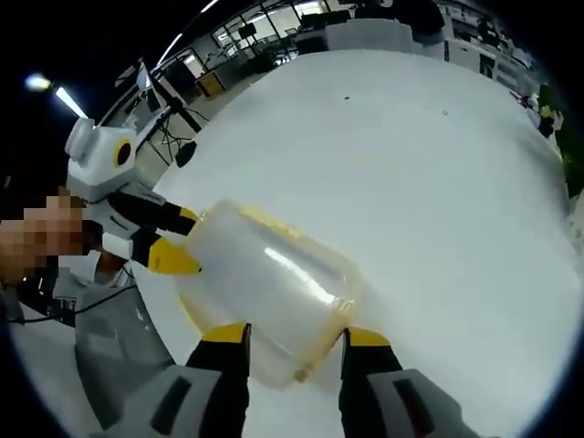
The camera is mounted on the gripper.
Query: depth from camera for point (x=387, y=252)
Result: 18.1 centimeters
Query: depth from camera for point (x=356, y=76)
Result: 37.5 centimeters
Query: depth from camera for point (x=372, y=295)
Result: 16.9 centimeters
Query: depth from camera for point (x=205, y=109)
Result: 336.5 centimeters
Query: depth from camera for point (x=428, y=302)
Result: 14.2 centimeters
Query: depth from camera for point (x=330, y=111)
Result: 32.2 centimeters
